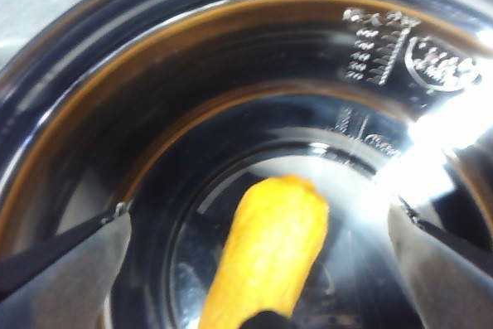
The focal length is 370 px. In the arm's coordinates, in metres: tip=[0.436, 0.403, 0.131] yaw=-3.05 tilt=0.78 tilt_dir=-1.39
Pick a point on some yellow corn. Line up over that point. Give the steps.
Yellow corn: at (272, 252)
Going straight down, the gripper lands at: (264, 224)
Gap right in the image: about 0.003 m
Gap up in the image: about -0.010 m
Image right, in the arm's axes = (cos(yaw), sin(yaw)) = (cos(-3.05), sin(-3.05)) = (-0.996, -0.091)
Image up, in the arm's axes = (-sin(yaw), cos(yaw)) = (0.091, -0.996)
Move = gap right * image right + gap up * image up = 0.003 * (-0.996, -0.091) + (-0.010) * (0.091, -0.996) = (-0.004, 0.010) m
Goal = tip + move = (0.436, 0.403) + (-0.004, 0.010) = (0.432, 0.413) m
Length of the move = sqrt((-0.004)^2 + 0.010^2) = 0.011 m
Lined up already (within 0.02 m)? 0.011 < 0.02, so yes
